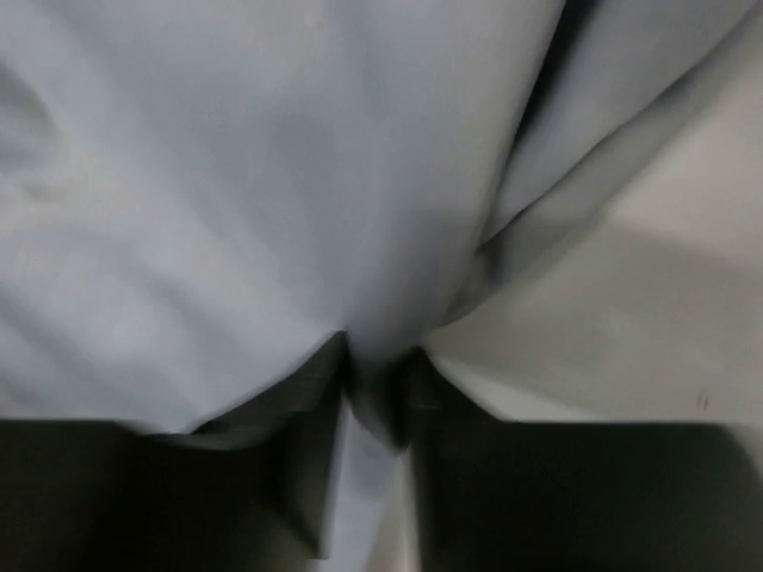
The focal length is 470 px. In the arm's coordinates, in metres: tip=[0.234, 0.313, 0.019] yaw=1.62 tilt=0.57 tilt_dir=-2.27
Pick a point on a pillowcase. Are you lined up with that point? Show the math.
Pillowcase: pixel (239, 179)
Going straight down, the gripper lands at: (375, 340)
Offset right in the picture ≈ -0.052 m
Offset up in the picture ≈ 0.046 m
Picture right, in the arm's axes = (cos(yaw), sin(yaw)) = (cos(1.62), sin(1.62)) = (-0.049, 0.999)
Picture up, in the arm's axes = (-sin(yaw), cos(yaw)) = (-0.999, -0.049)
Move = offset right × picture right + offset up × picture up = -0.052 × (-0.049, 0.999) + 0.046 × (-0.999, -0.049) = (-0.043, -0.054) m
Target = tip + move = (0.234, 0.313) + (-0.043, -0.054) = (0.191, 0.259) m
Length of the move = √((-0.043)² + (-0.054)²) = 0.069 m
Lined up (within 0.02 m)? 0.069 ≥ 0.02, so no
